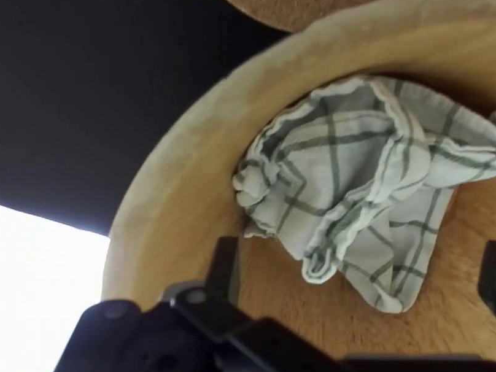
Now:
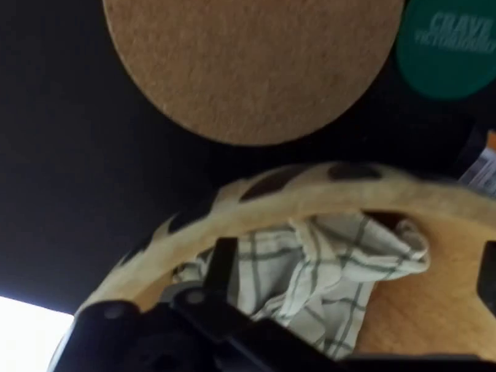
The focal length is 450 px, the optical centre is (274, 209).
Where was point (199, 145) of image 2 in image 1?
[258, 35]
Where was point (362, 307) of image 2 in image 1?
[434, 229]
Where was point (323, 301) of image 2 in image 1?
[390, 221]
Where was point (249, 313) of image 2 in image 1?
[325, 209]
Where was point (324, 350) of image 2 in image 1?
[391, 277]
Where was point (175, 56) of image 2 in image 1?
out of view
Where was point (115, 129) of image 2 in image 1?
[165, 16]
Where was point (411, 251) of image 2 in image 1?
out of view
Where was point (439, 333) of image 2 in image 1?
out of view
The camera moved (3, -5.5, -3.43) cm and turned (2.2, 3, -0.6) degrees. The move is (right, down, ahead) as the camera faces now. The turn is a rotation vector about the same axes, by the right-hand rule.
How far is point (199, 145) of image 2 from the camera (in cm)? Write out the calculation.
Same point in image 1: (258, 35)
Lens distortion: small
With the camera's turn undone = (258, 35) rotated by (-2.2, -3, 0.6) degrees = (236, 54)
Parallax in y = 54 - 145 = -91 px
Pixels from centre = 54 - 209 = -155 px
Depth = (focal length × move down - pixels from centre × move ahead) / parallax = (450 × (-5.5) - (-155) × (-3.43)) / (-91) = (-2475 - 531.65) / (-91) = -3006.65 / (-91) = 33.0 cm
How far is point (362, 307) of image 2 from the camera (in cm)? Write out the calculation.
Same point in image 1: (434, 229)
Lens distortion: small
With the camera's turn undone = (434, 229) rotated by (-2.2, -3, 0.6) degrees = (408, 247)
Parallax in y = 247 - 307 = -60 px
Pixels from centre = 247 - 209 = 38 px
Depth = (focal length × move down - pixels from centre × move ahead) / parallax = (450 × (-5.5) - 38 × (-3.43)) / (-60) = (-2475 - (-130.34)) / (-60) = -2344.66 / (-60) = 39.1 cm
